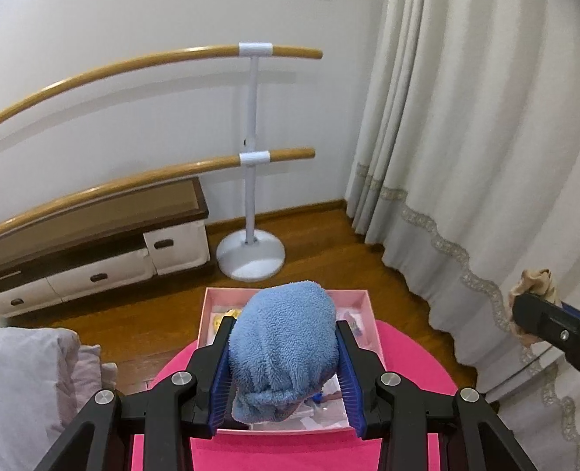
Depth-wise, point (321, 207) exceeds point (440, 340) by 0.73 m.
Depth-wise, point (270, 193) exceeds point (83, 152) by 0.71 m.
Depth-wise, point (335, 218) exceeds point (160, 252) by 0.68 m.
The segment joining point (335, 218) and point (440, 340) has a length of 1.08 m.
The camera sees point (189, 146) at a depth of 1.30 m.
Taking depth into account, point (270, 193) and point (83, 152) are 1.14 m apart.
In the real scene, point (160, 252) and point (321, 207) are separated by 1.16 m, point to point.
